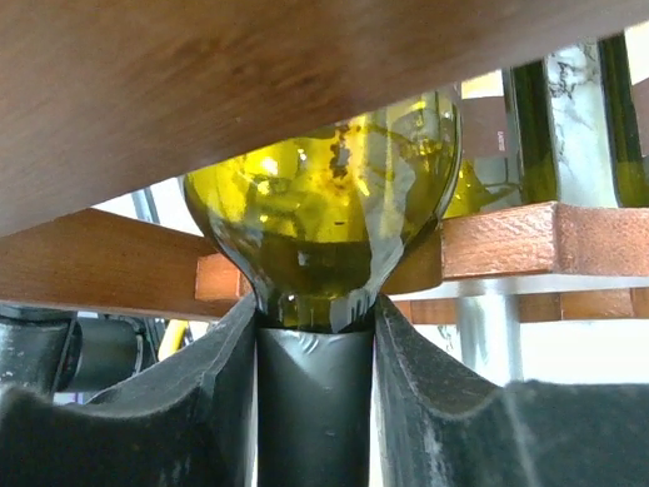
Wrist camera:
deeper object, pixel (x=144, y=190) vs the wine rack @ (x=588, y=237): pixel (x=144, y=190)
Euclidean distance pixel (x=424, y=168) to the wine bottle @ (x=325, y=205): 0.024 m
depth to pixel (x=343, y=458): 0.118 m
